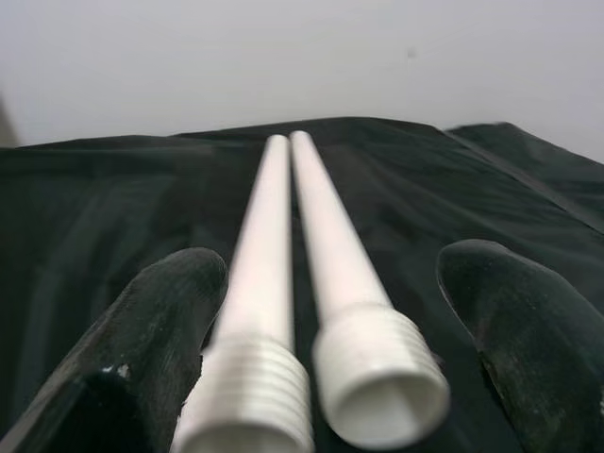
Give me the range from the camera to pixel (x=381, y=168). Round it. 47 cm
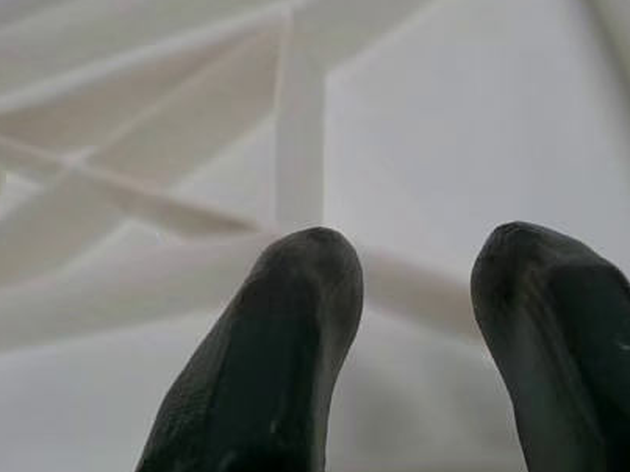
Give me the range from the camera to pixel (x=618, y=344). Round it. 6 cm
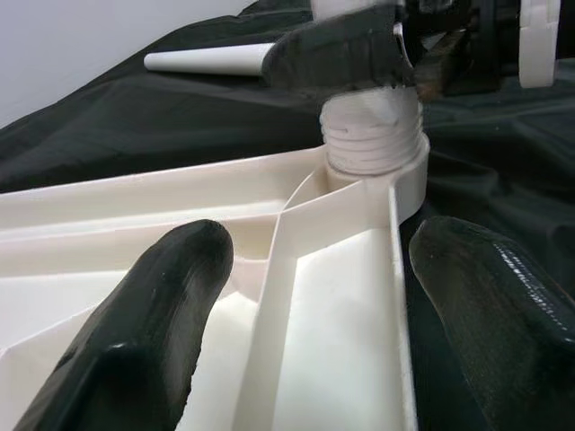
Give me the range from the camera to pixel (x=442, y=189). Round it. 22 cm
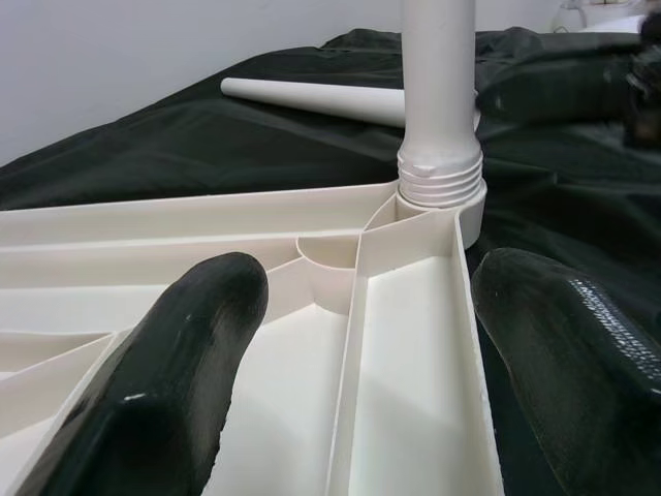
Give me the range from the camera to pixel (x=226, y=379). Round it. 8 cm
